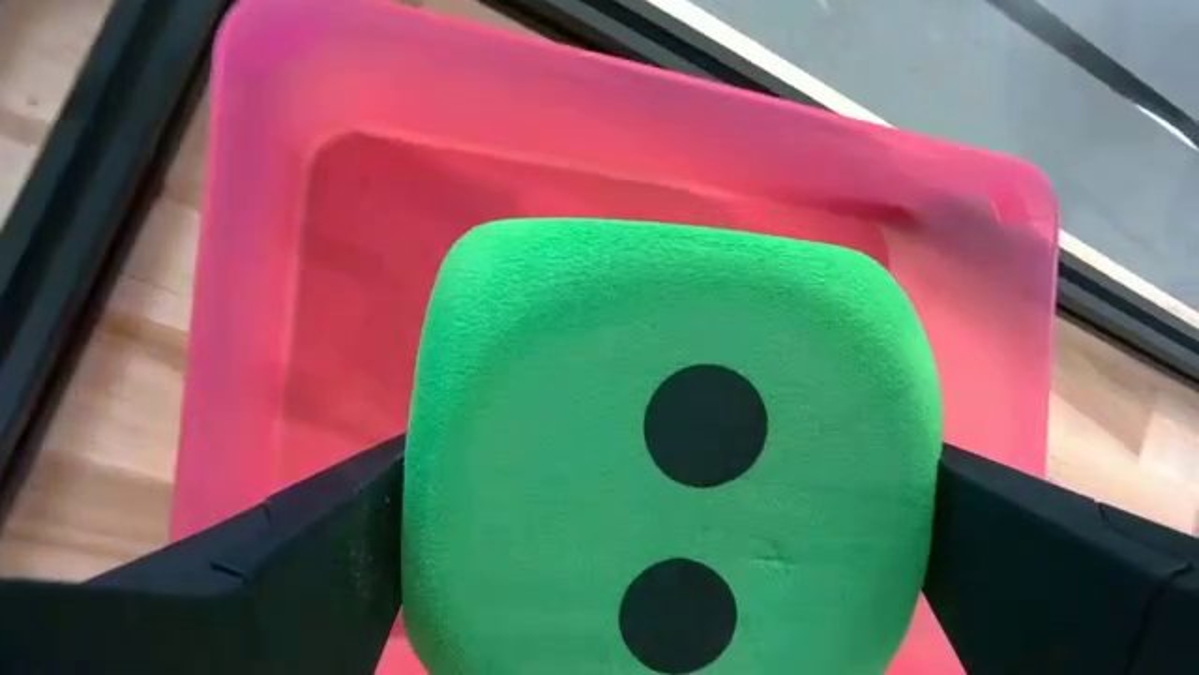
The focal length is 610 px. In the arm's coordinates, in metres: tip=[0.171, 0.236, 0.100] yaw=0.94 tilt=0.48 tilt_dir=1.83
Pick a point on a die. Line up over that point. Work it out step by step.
Die: at (669, 495)
Where the gripper would land: (660, 449)
Gap right in the image ~ -0.010 m
Gap up in the image ~ -0.001 m
Image right, in the arm's axes = (cos(yaw), sin(yaw)) = (cos(0.94), sin(0.94)) = (0.590, 0.808)
Image up, in the arm's axes = (-sin(yaw), cos(yaw)) = (-0.808, 0.590)
Move = gap right * image right + gap up * image up = -0.010 * (0.590, 0.808) + (-0.001) * (-0.808, 0.590) = (-0.005, -0.009) m
Goal = tip + move = (0.171, 0.236) + (-0.005, -0.009) = (0.166, 0.227) m
Length of the move = sqrt((-0.005)**2 + (-0.009)**2) = 0.010 m
Lined up already (within 0.02 m)? 0.010 < 0.02, so yes
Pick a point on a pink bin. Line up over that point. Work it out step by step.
Pink bin: at (283, 225)
Where the gripper would land: (660, 449)
Gap right in the image ~ -0.080 m
Gap up in the image ~ 0.058 m
Image right, in the arm's axes = (cos(yaw), sin(yaw)) = (cos(0.94), sin(0.94)) = (0.590, 0.808)
Image up, in the arm's axes = (-sin(yaw), cos(yaw)) = (-0.808, 0.590)
Move = gap right * image right + gap up * image up = -0.080 * (0.590, 0.808) + 0.058 * (-0.808, 0.590) = (-0.094, -0.030) m
Goal = tip + move = (0.171, 0.236) + (-0.094, -0.030) = (0.077, 0.206) m
Length of the move = sqrt((-0.094)**2 + (-0.030)**2) = 0.099 m
Lined up already (within 0.02 m)? 0.099 >= 0.02, so no
